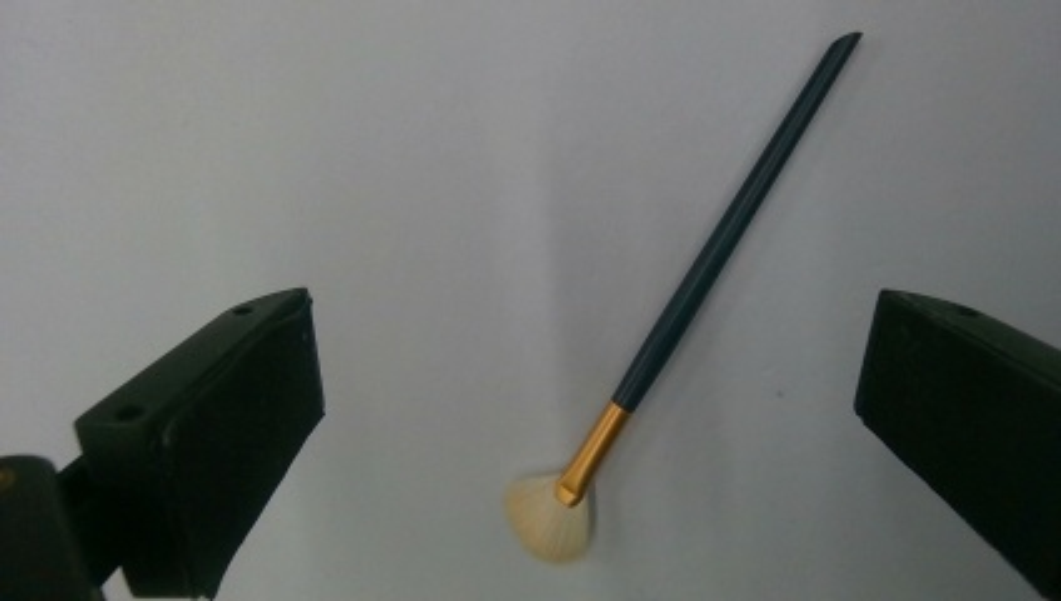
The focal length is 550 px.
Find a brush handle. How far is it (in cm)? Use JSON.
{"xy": [671, 324], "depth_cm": 15.2}
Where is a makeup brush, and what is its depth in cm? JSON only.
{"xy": [546, 507], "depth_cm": 17.2}
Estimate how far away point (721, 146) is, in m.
0.147
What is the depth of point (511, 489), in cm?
18.2
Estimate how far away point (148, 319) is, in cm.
22.6
